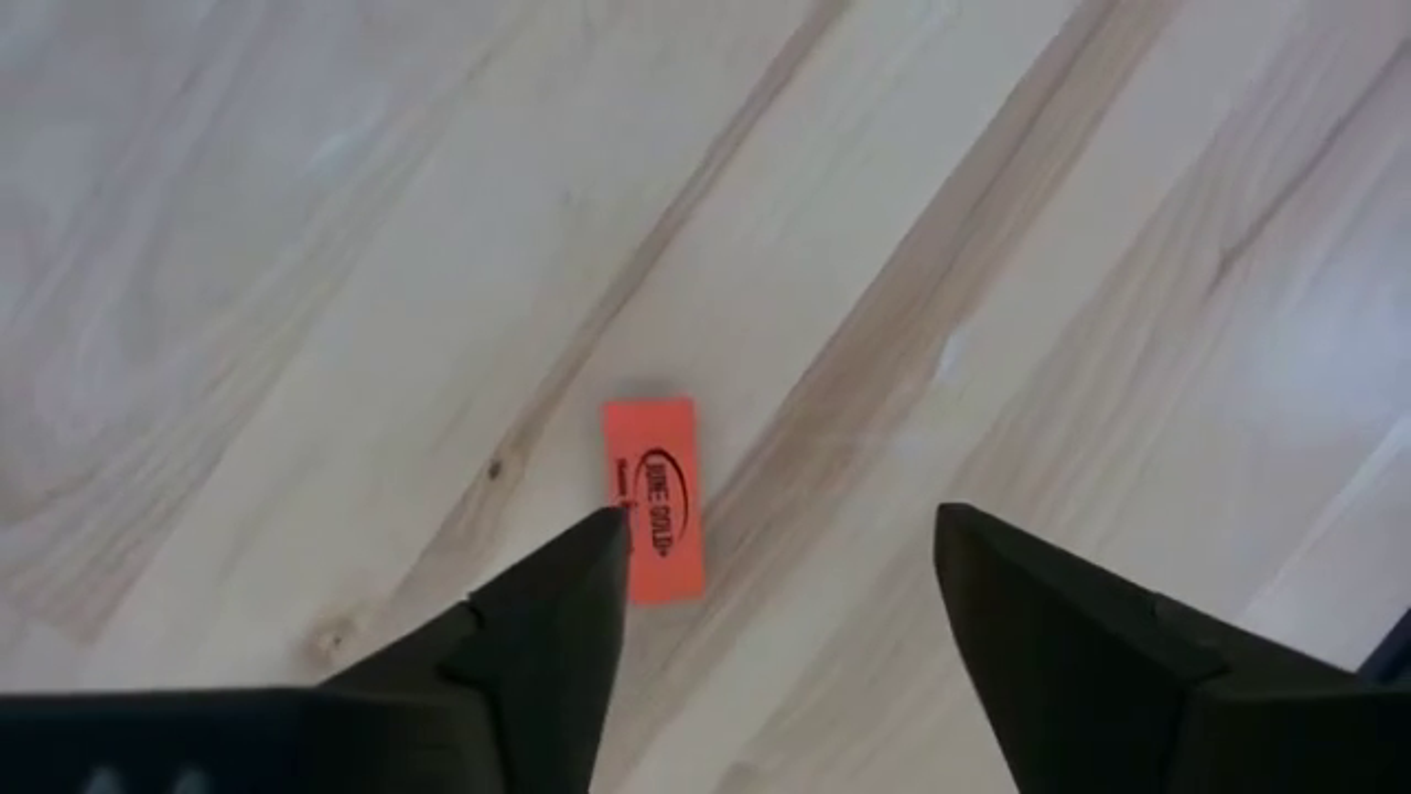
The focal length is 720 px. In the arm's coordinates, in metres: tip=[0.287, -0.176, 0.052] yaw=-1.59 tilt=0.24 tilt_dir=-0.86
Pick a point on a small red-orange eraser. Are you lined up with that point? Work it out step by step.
Small red-orange eraser: pixel (649, 426)
Spot straight below the gripper: (709, 438)
Gap right in the image: about -0.014 m
Gap up in the image: about 0.005 m
Image right, in the arm's axes = (cos(yaw), sin(yaw)) = (cos(-1.59), sin(-1.59)) = (-0.019, -1.000)
Image up, in the arm's axes = (-sin(yaw), cos(yaw)) = (1.000, -0.019)
Move = gap right * image right + gap up * image up = -0.014 * (-0.019, -1.000) + 0.005 * (1.000, -0.019) = (0.005, 0.014) m
Goal = tip + move = (0.287, -0.176) + (0.005, 0.014) = (0.292, -0.162) m
Distance to move = sqrt(0.005^2 + 0.014^2) = 0.015 m
Lined up (within 0.02 m)? 0.015 < 0.02, so yes
